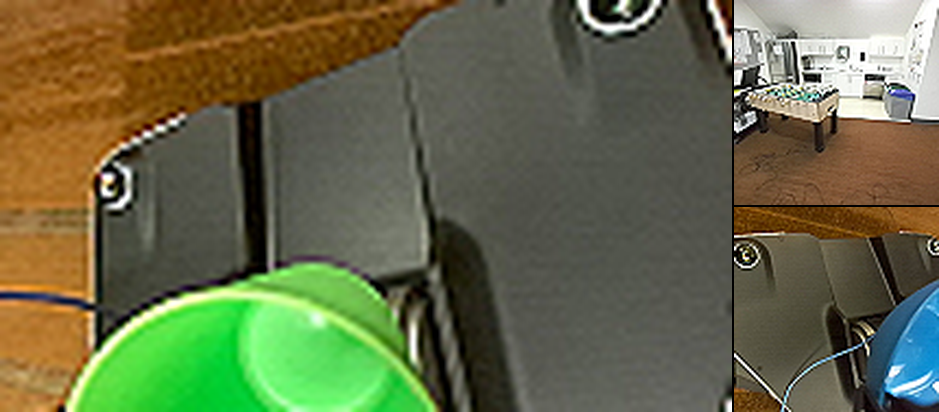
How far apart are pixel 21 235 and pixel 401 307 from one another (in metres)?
1.029

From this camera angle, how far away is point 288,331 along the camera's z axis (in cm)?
17.9

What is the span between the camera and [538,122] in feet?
1.383

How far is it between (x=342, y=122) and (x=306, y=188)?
77 mm

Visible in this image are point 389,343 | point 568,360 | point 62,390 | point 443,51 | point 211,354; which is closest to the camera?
point 389,343

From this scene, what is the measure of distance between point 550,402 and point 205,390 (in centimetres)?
29.5

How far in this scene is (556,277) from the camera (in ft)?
1.296

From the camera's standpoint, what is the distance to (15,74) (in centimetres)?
112.7

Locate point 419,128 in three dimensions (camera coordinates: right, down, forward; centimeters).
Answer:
(4.5, -6.6, 46.3)

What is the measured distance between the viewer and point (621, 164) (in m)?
0.392

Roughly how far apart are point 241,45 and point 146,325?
841mm

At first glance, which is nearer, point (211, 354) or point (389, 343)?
point (389, 343)

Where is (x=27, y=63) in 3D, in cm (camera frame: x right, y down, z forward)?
(-72.0, -30.4, 111.3)

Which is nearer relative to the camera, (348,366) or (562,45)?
(348,366)

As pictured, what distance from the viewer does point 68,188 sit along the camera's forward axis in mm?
1040

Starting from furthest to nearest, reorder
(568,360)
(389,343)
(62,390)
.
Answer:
(62,390) > (568,360) > (389,343)

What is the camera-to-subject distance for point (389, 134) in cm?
52.2

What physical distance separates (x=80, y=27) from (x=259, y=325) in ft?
3.612

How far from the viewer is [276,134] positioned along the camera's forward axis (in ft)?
1.949

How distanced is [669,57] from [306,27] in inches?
22.91

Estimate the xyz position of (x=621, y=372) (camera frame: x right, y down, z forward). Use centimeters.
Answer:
(17.2, 11.3, 37.0)

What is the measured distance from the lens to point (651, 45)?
15.61 inches

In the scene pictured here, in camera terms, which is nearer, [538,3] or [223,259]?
[538,3]
